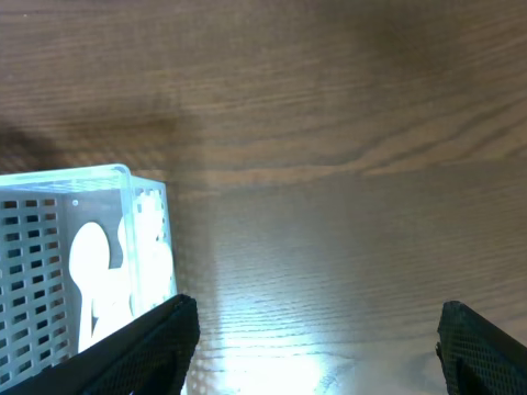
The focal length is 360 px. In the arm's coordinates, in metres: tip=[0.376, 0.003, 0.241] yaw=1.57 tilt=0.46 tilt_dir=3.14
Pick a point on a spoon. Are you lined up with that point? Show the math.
Spoon: pixel (89, 261)
Going straight down, the gripper lands at: (316, 238)
Error right in the image ≈ -0.219 m
Error up in the image ≈ -0.024 m
Image right, in the arm's axes = (cos(yaw), sin(yaw)) = (cos(1.57), sin(1.57)) = (0.001, 1.000)
Image up, in the arm's axes = (-sin(yaw), cos(yaw)) = (-1.000, 0.001)
Move = error right × image right + error up × image up = -0.219 × (0.001, 1.000) + (-0.024) × (-1.000, 0.001) = (0.024, -0.219) m
New position = tip + move = (0.376, 0.003) + (0.024, -0.219) = (0.400, -0.216) m
Distance to move = √(0.024² + (-0.219)²) = 0.220 m
Lined up (within 0.02 m)? 0.220 ≥ 0.02, so no
